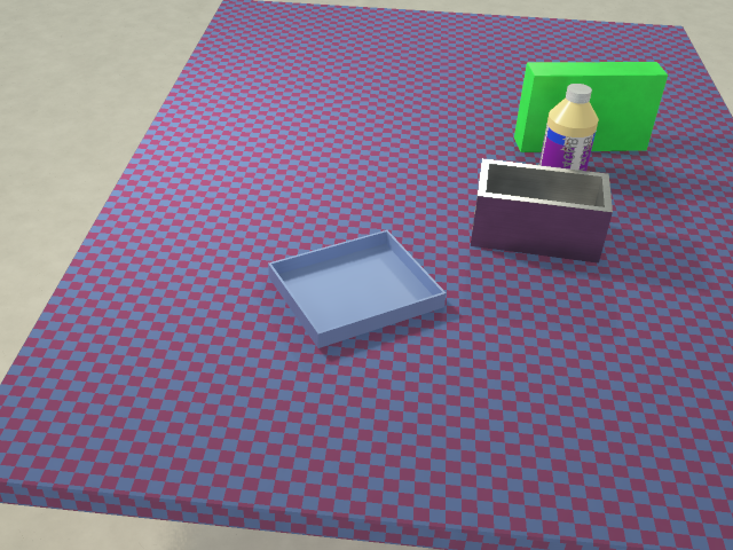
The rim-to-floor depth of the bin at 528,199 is 2.5 in.
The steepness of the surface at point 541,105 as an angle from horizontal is 90°.
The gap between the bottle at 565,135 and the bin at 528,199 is 2.8 in.
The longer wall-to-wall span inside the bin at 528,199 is 5.3 in.
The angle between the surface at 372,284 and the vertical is 90°.
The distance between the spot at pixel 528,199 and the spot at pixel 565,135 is 6.3 in.
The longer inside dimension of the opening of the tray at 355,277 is 5.8 in.
